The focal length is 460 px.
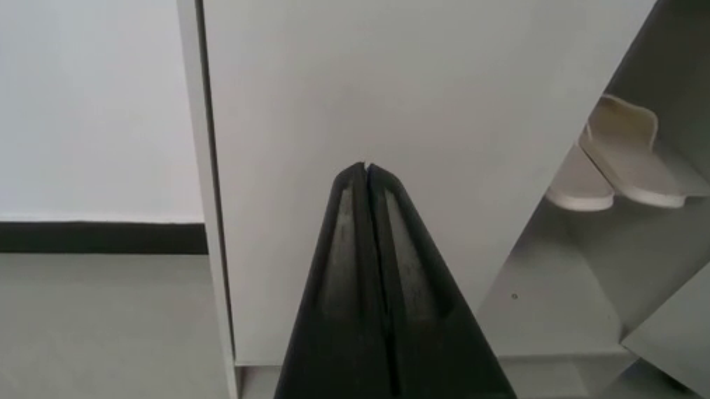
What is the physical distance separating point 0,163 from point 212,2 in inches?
22.74

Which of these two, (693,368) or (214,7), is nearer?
(214,7)

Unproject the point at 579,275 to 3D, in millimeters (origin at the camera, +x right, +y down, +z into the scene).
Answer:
(321, 109, 675)

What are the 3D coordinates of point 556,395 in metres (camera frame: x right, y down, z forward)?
(0.295, 0.289, 0.687)

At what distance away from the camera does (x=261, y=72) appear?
0.246 metres

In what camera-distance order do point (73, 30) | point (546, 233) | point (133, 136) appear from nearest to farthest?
point (73, 30)
point (133, 136)
point (546, 233)

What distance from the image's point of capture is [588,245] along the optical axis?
0.695 meters

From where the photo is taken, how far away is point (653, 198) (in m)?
0.447

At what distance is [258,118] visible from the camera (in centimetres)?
26.6

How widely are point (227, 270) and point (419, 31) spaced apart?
0.769 ft

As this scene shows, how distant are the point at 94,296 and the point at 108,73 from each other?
353mm

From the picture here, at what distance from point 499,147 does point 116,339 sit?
1.979 ft

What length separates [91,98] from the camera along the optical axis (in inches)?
21.91

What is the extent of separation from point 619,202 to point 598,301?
5.51 inches

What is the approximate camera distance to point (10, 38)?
0.495m

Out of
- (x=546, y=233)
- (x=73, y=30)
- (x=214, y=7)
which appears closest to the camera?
(x=214, y=7)

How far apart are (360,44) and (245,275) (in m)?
0.213

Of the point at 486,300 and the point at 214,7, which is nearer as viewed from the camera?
the point at 214,7

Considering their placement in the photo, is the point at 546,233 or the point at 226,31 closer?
the point at 226,31

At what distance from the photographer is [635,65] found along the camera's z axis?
61.3cm

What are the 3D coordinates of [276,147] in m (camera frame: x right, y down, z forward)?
(-0.050, -0.033, 0.285)

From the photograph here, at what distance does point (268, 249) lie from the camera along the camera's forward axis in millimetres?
353

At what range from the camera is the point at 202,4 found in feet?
0.711
